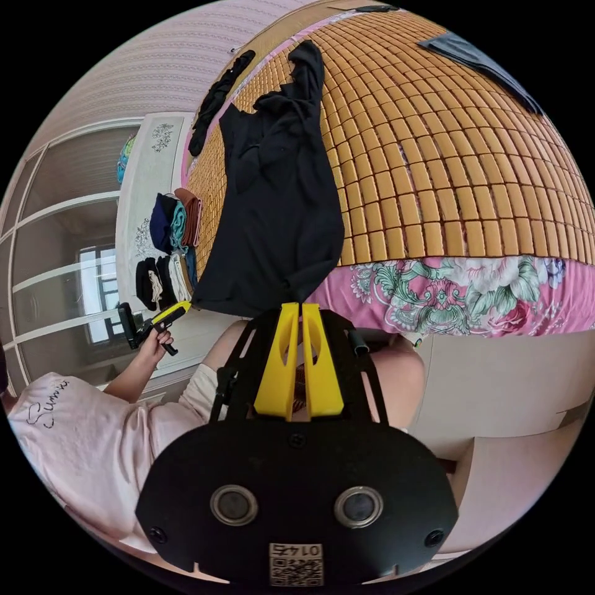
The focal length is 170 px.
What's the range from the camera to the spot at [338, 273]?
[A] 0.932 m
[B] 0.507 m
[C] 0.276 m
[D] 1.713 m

C

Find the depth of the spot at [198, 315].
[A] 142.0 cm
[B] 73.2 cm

A

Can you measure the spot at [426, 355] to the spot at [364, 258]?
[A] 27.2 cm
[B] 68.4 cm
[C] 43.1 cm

B

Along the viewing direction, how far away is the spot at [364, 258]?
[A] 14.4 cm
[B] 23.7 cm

B

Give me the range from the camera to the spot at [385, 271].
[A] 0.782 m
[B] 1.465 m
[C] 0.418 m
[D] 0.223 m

D

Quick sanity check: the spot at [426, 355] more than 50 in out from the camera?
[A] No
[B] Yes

A

